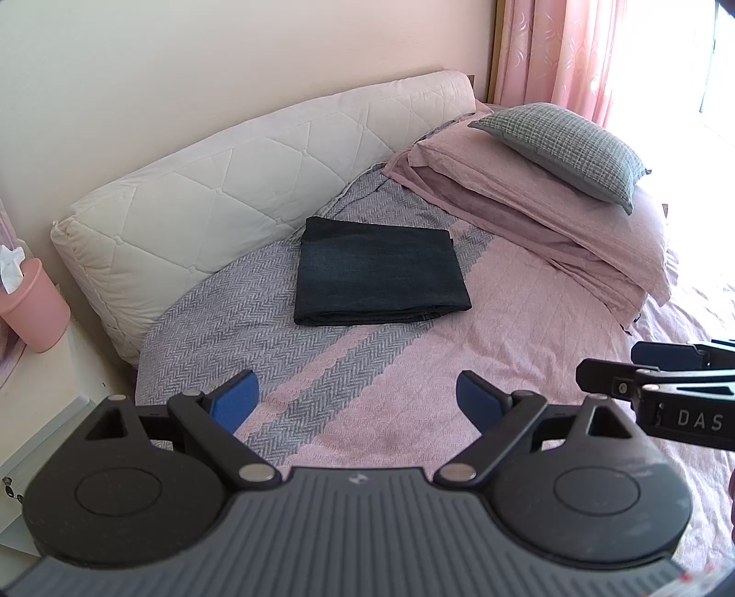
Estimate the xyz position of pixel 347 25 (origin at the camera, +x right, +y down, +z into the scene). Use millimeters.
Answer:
(-35, -746, 736)

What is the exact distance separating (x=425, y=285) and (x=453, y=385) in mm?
196

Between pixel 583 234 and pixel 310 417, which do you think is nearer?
pixel 310 417

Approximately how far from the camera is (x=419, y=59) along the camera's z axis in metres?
1.02

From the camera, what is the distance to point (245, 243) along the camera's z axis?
0.68 meters

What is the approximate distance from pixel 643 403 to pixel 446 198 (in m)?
0.76

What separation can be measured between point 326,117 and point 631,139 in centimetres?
142.7

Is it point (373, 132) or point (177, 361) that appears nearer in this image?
point (177, 361)

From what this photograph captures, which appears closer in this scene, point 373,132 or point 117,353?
point 117,353

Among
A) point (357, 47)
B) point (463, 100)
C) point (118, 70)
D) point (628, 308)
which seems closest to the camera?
point (118, 70)

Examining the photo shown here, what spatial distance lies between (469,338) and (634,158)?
0.64m

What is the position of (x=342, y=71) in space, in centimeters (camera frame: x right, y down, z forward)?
(-4.8, -63.2, 82.2)

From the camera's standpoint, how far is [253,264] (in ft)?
2.22

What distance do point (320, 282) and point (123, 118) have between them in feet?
1.73

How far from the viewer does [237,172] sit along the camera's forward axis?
2.039ft

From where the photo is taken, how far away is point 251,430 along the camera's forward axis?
0.46m

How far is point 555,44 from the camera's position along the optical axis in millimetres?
1066

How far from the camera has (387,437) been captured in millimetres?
461

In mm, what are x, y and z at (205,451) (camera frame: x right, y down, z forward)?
(-35, 36, 66)

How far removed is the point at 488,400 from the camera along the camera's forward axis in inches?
4.11

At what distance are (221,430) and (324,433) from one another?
1.381ft

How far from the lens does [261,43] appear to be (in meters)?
0.61

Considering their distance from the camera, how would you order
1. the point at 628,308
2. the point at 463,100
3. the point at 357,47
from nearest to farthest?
the point at 628,308 < the point at 357,47 < the point at 463,100
